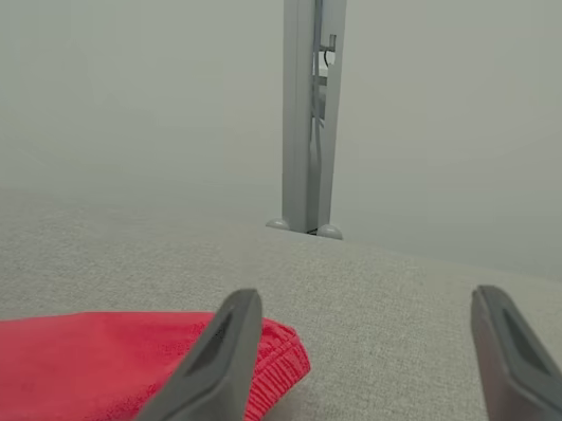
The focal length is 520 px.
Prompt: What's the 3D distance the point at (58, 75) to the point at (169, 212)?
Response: roughly 0.423 metres

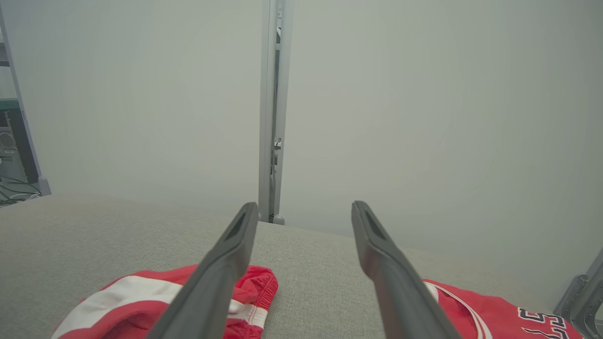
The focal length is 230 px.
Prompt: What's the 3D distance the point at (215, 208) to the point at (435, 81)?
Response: roughly 0.741 metres

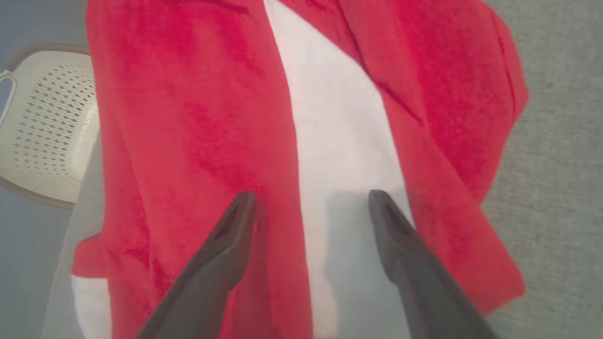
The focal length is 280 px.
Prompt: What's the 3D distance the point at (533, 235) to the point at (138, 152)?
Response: roughly 0.188 metres

